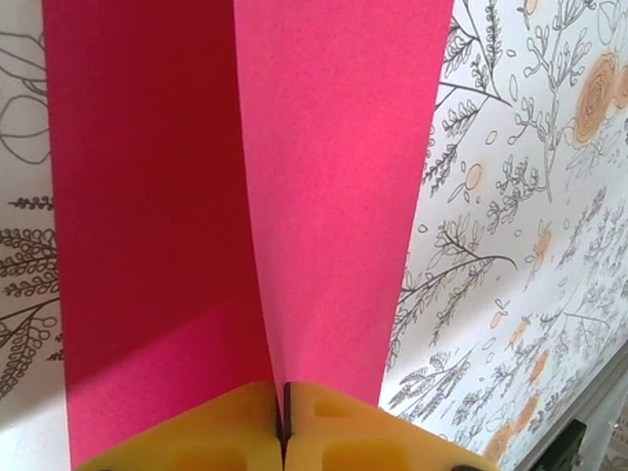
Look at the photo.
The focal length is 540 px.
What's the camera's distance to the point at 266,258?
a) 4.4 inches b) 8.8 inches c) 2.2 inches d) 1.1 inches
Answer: a
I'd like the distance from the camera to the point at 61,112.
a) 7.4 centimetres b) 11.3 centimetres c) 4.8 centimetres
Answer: a
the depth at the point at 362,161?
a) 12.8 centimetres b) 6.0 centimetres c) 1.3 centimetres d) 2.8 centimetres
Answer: a
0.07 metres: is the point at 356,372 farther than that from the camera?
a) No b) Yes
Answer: b
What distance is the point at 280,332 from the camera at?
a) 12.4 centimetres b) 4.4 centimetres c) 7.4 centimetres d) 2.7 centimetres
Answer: a
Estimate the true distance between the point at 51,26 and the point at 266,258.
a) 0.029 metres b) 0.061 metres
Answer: b
